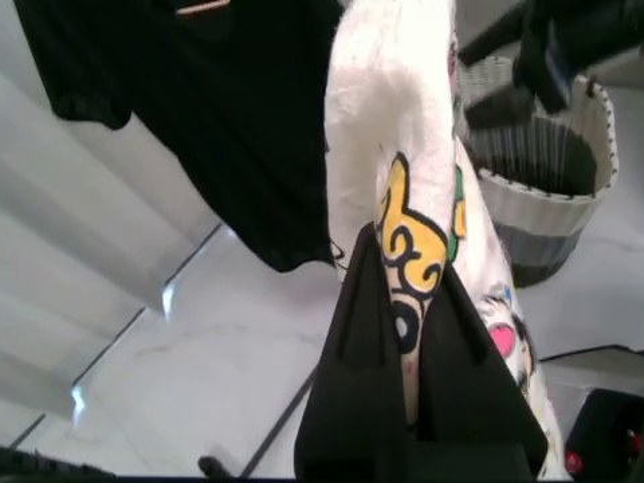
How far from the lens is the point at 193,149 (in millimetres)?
687

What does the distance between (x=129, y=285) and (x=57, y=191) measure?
0.371 m

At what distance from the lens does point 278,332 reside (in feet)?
4.356

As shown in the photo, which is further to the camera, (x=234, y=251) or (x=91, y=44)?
(x=234, y=251)

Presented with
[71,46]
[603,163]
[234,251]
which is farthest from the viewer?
[234,251]

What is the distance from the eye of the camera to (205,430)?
1.228 m

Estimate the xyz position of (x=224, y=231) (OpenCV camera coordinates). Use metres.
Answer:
(-0.357, -0.037, 1.666)

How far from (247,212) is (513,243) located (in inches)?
21.81

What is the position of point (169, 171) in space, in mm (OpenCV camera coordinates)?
(-492, -230, 1465)

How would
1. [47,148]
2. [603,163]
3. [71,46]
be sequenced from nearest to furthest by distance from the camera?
[71,46], [603,163], [47,148]

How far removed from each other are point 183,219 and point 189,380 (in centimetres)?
55.4

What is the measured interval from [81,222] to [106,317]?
0.358 metres

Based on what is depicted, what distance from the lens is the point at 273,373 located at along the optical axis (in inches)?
49.24

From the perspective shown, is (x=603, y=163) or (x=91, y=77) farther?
(x=603, y=163)

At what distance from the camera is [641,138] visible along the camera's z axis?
1212mm

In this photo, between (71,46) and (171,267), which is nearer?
(71,46)

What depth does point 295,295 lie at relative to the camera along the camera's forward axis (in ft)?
4.537

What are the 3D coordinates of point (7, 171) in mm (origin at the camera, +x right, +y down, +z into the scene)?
(-768, -173, 1125)

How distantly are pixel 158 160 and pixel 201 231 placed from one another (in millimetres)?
324

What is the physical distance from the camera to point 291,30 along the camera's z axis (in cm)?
52.2

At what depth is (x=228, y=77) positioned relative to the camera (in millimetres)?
581

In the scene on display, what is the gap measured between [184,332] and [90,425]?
0.384 m

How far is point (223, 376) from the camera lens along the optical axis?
1.308 m
